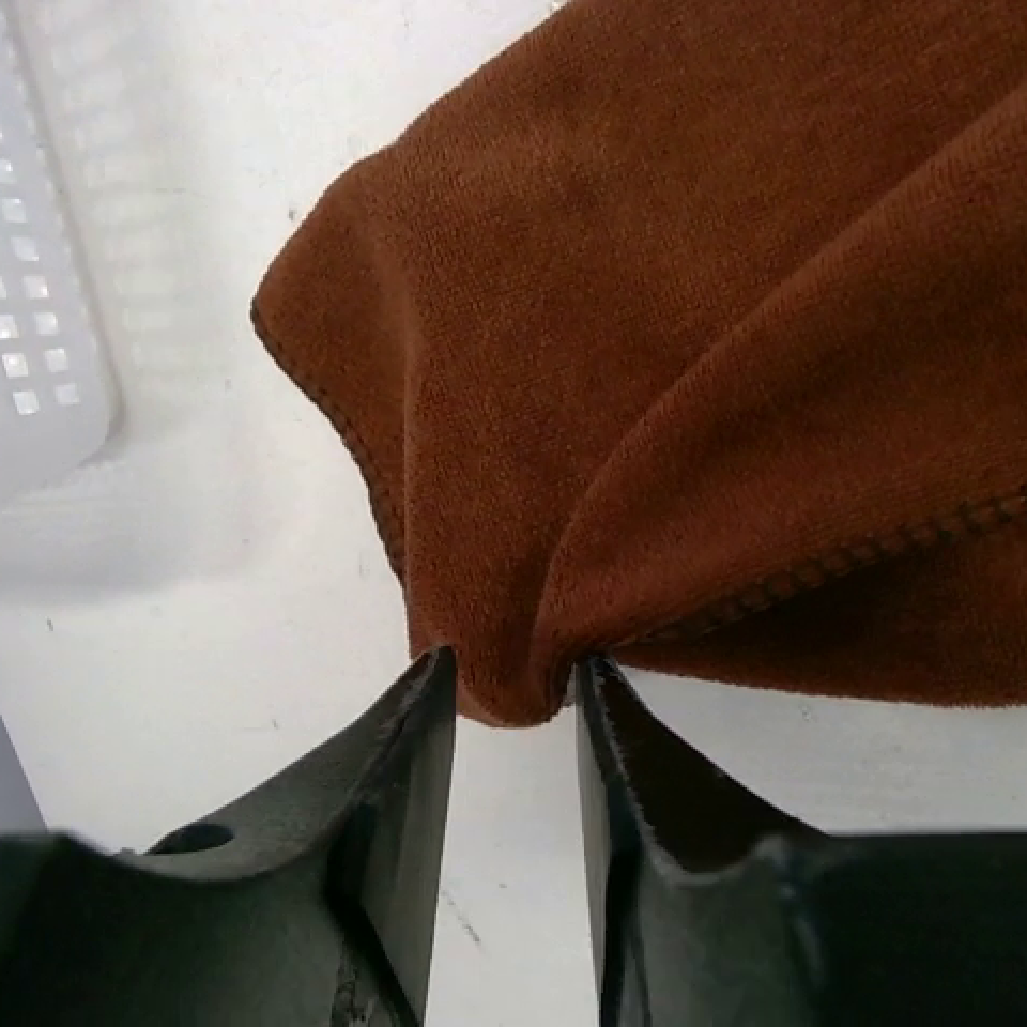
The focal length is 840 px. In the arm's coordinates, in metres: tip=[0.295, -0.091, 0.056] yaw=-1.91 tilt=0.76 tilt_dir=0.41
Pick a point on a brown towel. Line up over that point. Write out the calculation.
Brown towel: at (786, 322)
Going straight down, the gripper lands at: (530, 649)
Offset right in the picture ≈ 0.037 m
Offset up in the picture ≈ 0.059 m
Picture right, in the arm's axes = (cos(yaw), sin(yaw)) = (cos(-1.91), sin(-1.91)) = (-0.333, -0.943)
Picture up, in the arm's axes = (-sin(yaw), cos(yaw)) = (0.943, -0.333)
Move = offset right * picture right + offset up * picture up = 0.037 * (-0.333, -0.943) + 0.059 * (0.943, -0.333) = (0.043, -0.055) m
New position = tip + move = (0.295, -0.091) + (0.043, -0.055) = (0.338, -0.146) m
Length of the move = sqrt(0.043^2 + (-0.055)^2) = 0.070 m
Lined up already (within 0.02 m)? 0.070 >= 0.02, so no
